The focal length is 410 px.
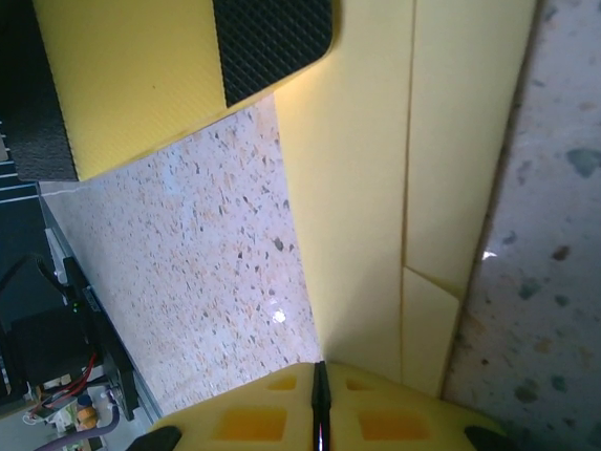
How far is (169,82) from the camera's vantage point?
0.247 ft

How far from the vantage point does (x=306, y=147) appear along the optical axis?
0.084m

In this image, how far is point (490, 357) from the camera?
6.2cm

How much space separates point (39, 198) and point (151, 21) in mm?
658

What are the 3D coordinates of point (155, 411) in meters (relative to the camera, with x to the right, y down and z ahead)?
(-0.105, 0.135, 0.298)

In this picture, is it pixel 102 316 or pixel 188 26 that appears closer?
pixel 188 26

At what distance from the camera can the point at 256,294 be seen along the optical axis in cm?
12.1

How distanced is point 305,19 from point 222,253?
0.273 feet

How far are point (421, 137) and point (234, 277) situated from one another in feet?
0.277

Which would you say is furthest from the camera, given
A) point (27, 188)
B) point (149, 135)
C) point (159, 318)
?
point (27, 188)

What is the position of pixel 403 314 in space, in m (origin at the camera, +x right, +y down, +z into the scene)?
(0.019, 0.016, 0.073)

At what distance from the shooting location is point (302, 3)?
0.065m

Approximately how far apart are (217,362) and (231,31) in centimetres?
13.0

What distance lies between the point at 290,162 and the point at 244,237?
0.117 ft

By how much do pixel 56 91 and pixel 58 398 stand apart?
387 mm

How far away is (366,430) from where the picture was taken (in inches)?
2.66

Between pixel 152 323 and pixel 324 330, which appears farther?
pixel 152 323

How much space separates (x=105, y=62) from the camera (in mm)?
77

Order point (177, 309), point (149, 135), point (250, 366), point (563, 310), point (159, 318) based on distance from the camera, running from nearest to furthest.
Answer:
1. point (563, 310)
2. point (149, 135)
3. point (250, 366)
4. point (177, 309)
5. point (159, 318)

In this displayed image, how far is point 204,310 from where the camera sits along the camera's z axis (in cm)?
16.1

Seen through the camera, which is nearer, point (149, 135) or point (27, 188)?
point (149, 135)

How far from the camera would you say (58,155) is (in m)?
0.088

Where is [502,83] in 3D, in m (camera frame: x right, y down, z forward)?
(0.026, -0.018, 0.051)
